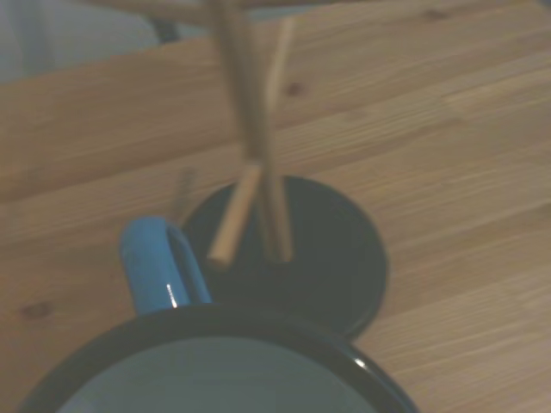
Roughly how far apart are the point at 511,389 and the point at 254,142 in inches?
9.13

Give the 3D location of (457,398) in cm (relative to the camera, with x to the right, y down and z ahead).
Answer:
(11.5, 11.9, 33.4)

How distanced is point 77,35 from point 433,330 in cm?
54.8

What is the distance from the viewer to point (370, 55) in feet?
1.75

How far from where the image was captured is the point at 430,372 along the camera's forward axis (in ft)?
1.13

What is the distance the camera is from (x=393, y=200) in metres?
0.42

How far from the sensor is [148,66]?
0.54m

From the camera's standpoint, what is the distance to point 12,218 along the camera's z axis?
16.95 inches

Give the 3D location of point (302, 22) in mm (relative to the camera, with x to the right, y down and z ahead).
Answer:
(31, -200, 569)

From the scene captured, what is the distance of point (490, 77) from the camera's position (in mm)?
504

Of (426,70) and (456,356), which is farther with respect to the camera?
(426,70)

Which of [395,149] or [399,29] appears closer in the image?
[395,149]

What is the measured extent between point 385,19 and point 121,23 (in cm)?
32.4

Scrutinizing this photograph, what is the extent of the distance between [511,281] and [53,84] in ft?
1.47

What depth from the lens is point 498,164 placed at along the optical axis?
1.451 ft

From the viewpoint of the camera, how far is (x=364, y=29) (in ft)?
1.83

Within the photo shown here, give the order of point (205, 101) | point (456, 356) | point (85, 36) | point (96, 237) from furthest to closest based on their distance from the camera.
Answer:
point (85, 36) > point (205, 101) > point (96, 237) > point (456, 356)

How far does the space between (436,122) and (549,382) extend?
0.23 meters

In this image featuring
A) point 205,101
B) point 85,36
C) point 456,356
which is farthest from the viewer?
point 85,36

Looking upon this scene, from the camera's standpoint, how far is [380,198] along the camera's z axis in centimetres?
42.7

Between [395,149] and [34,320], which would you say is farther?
[395,149]

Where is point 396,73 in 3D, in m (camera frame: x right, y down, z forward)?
(0.118, -0.131, 0.514)

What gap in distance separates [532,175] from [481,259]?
0.319ft
